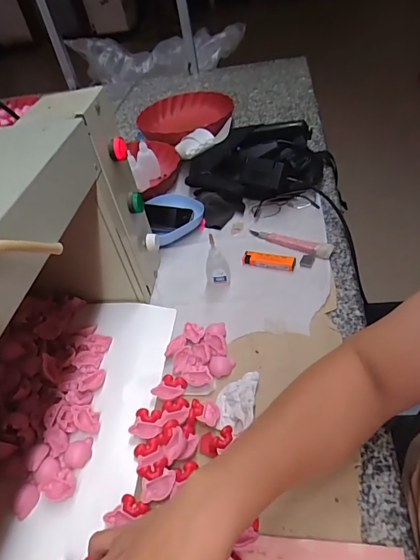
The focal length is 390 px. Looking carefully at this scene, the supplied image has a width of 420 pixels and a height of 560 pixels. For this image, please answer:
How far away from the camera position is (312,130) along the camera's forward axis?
34.19 inches

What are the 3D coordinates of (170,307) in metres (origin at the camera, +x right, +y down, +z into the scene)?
(-0.057, 0.040, 0.568)

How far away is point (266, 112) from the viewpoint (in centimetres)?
99.5

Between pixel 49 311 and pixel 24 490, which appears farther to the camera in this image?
pixel 49 311

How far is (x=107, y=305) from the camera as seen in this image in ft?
1.896

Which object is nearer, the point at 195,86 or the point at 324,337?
the point at 324,337

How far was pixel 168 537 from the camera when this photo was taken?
26.4 centimetres

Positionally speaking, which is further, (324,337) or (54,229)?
(324,337)

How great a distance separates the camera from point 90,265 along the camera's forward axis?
0.505 meters

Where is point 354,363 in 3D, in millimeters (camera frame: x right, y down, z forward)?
(128, 74, 347)

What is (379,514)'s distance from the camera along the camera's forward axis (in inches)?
13.92

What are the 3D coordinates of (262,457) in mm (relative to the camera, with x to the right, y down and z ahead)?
(40, 134, 295)

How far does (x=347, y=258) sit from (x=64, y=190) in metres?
0.411

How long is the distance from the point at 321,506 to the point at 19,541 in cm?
28.7

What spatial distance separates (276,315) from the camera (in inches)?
20.88

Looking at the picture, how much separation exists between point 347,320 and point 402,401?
6.92 inches

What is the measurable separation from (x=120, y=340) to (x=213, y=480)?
0.922 ft

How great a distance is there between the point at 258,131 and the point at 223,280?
1.176 feet

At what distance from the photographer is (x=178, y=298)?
1.900 feet

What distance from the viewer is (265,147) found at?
0.743m

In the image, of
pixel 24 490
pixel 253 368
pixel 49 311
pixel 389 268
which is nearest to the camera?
pixel 24 490

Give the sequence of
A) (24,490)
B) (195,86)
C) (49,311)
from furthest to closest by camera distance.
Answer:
(195,86) > (49,311) > (24,490)

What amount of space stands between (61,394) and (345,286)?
0.395 meters
